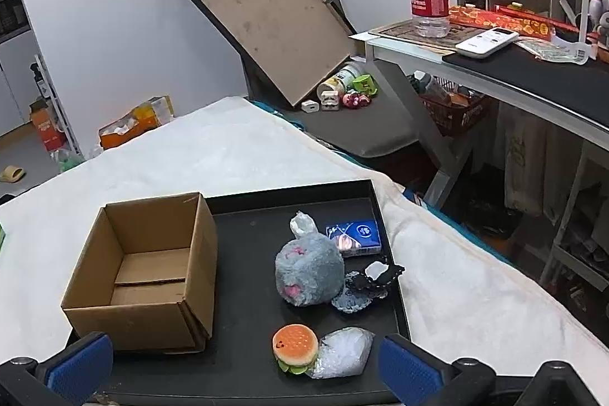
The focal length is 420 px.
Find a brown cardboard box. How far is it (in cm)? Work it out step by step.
Pixel: (141, 284)
Edge pixels: (75, 269), (215, 273)
Size in pixels = √((215 - 75)² + (273 - 269)²) = 140 px
Physical size ≈ 18.0 cm
Distance = focal length × physical size / size in pixels = 420 × 18.0 / 140 = 54.0 cm
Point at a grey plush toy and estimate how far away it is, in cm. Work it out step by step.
Pixel: (310, 261)
Edge pixels: (275, 273), (343, 265)
Size in pixels = √((343 - 275)² + (273 - 265)²) = 68 px
Physical size ≈ 8.3 cm
Distance = focal length × physical size / size in pixels = 420 × 8.3 / 68 = 51.3 cm
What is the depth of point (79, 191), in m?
0.87
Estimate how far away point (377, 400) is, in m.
0.38
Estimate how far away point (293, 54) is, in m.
1.01
